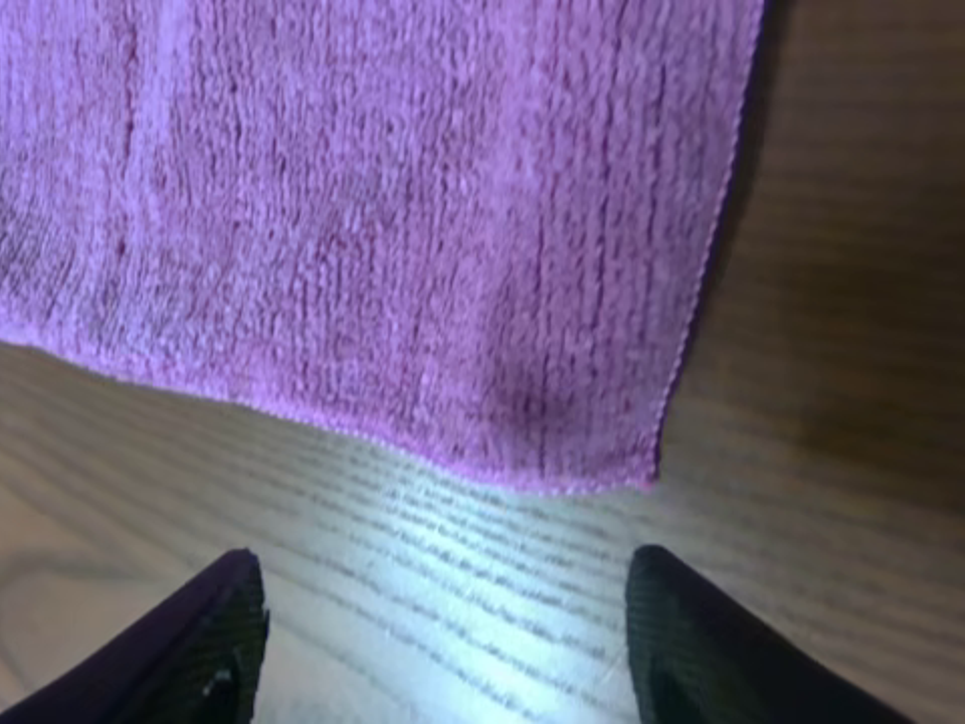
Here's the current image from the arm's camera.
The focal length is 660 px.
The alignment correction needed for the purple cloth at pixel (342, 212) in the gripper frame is 22 mm to the left and 39 mm up.
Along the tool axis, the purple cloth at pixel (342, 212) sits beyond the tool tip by 83 mm.
